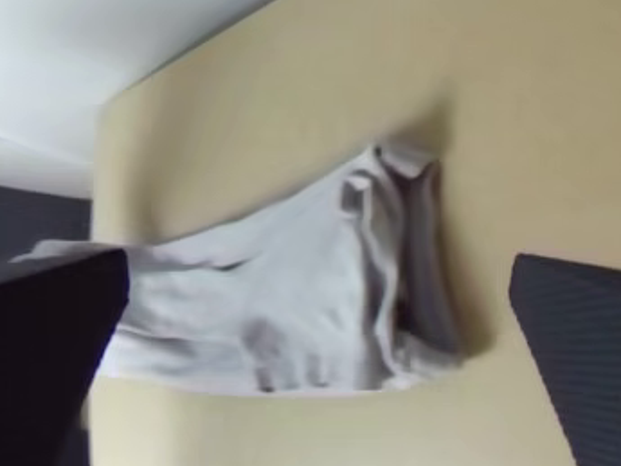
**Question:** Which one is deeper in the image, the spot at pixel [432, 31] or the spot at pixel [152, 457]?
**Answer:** the spot at pixel [152, 457]

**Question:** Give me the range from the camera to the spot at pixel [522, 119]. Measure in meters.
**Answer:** 0.368 metres

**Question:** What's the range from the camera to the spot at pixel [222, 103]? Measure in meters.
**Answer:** 0.648 metres

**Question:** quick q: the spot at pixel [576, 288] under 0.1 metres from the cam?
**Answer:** yes

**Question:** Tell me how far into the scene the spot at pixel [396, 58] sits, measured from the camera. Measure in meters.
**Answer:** 0.454 metres

